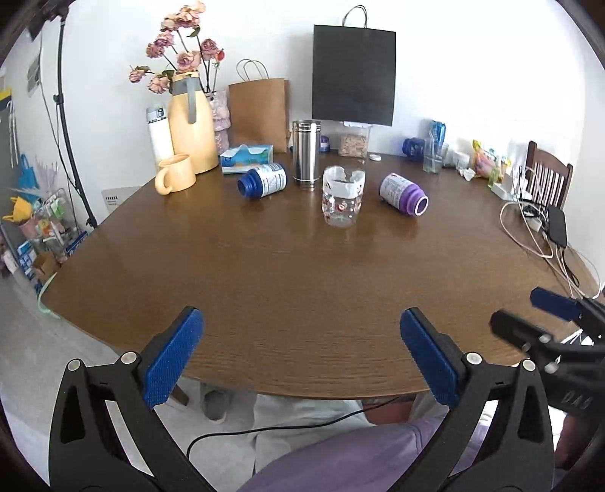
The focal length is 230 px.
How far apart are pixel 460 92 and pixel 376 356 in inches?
37.65

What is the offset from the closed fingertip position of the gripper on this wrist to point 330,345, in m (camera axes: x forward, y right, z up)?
(0.102, 0.033, -0.077)

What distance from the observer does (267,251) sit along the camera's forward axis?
35.7 cm

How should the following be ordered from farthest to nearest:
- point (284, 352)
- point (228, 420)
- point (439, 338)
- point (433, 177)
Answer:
point (228, 420)
point (433, 177)
point (284, 352)
point (439, 338)

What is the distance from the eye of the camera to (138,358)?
60mm

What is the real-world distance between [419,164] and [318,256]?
24.71 inches

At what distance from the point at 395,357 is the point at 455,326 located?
10.1 centimetres

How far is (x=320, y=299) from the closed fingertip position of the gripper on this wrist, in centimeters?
15.9

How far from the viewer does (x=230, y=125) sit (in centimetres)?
75.4

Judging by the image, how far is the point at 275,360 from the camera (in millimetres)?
218

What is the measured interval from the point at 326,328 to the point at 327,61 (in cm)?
69.9

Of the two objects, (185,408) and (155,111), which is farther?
(185,408)

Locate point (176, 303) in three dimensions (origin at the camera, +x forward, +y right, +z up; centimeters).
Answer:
(26.9, -16.4, -8.3)

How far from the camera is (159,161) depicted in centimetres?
54.8

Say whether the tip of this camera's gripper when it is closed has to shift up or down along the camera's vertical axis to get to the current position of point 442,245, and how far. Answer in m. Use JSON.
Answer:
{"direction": "up", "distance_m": 0.027}

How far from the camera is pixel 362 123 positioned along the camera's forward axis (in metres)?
0.649

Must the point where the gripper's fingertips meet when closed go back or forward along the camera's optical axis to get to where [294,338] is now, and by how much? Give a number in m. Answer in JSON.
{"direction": "forward", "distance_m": 0.109}

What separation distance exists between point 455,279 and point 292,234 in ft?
0.911

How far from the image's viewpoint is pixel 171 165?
1.626ft

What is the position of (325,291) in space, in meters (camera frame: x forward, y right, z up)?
(0.292, 0.032, -0.065)

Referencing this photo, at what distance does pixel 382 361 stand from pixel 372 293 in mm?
97

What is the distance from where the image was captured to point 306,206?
1.532 feet

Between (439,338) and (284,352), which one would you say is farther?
(284,352)

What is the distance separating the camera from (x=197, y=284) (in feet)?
0.979

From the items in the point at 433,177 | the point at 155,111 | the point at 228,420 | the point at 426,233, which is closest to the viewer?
the point at 426,233

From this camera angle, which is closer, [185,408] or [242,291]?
[242,291]

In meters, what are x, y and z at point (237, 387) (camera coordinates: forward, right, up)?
(0.191, -0.062, -0.144)
